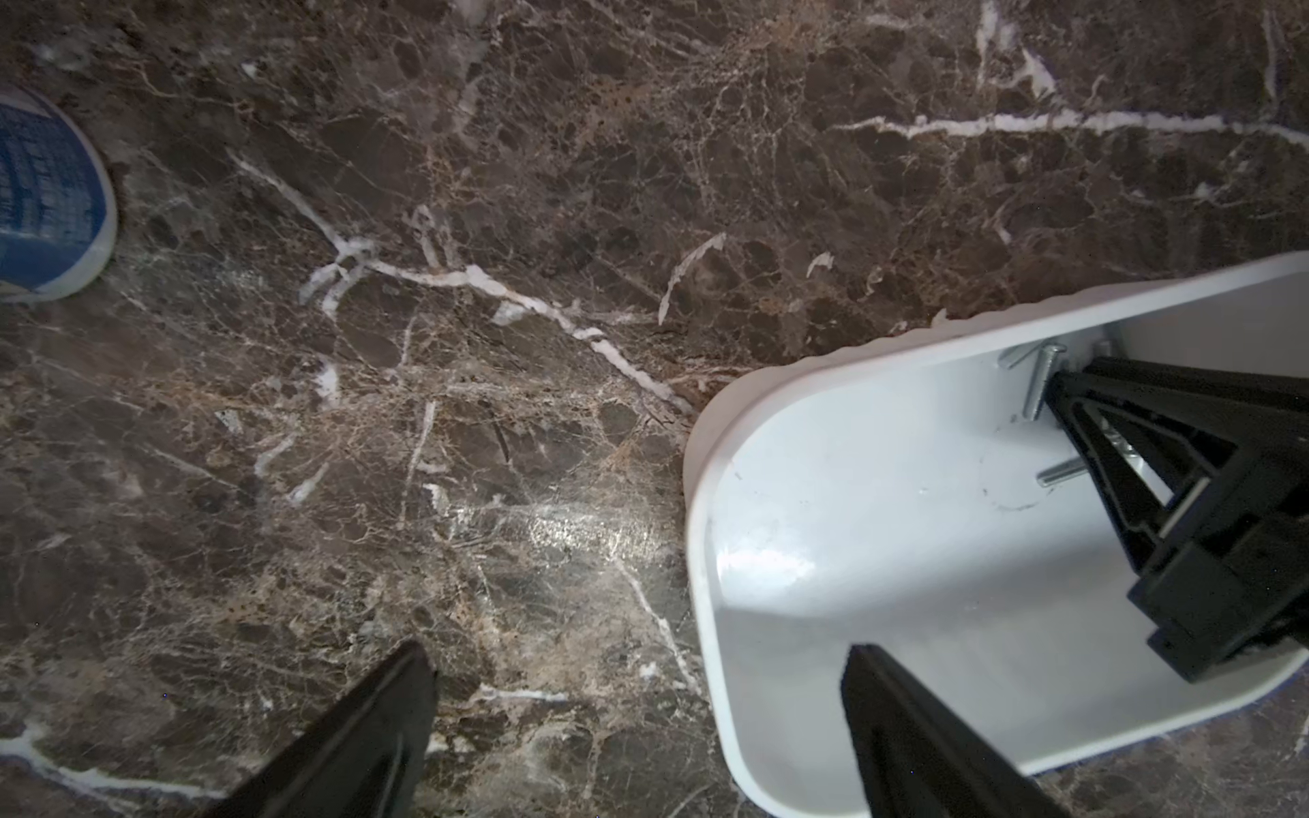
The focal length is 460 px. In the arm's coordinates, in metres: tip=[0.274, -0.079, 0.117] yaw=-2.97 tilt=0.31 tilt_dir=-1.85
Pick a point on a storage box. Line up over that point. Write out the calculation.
Storage box: pixel (850, 509)
Going straight down, the gripper lands at: (606, 483)
Gap right in the image ≈ 0.112 m
Gap up in the image ≈ -0.016 m
Image right, in the arm's axes = (cos(yaw), sin(yaw)) = (cos(-2.97), sin(-2.97)) = (-0.985, -0.171)
Image up, in the arm's axes = (-sin(yaw), cos(yaw)) = (0.171, -0.985)
Move = gap right × image right + gap up × image up = 0.112 × (-0.985, -0.171) + (-0.016) × (0.171, -0.985) = (-0.113, -0.003) m
Goal = tip + move = (0.274, -0.079) + (-0.113, -0.003) = (0.161, -0.082) m
Distance to move = √((-0.113)² + (-0.003)²) = 0.113 m
Lined up before the move (within 0.02 m)? 0.113 ≥ 0.02, so no
